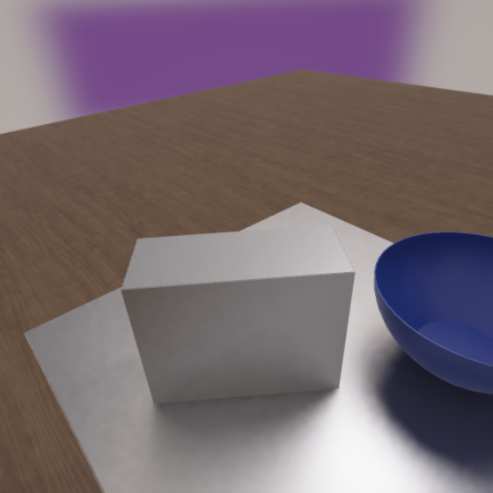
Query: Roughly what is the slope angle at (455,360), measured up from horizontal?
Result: 84°
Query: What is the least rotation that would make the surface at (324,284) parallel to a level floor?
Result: 90°
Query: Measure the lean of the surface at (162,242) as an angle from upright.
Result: 90°
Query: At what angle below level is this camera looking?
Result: 34°
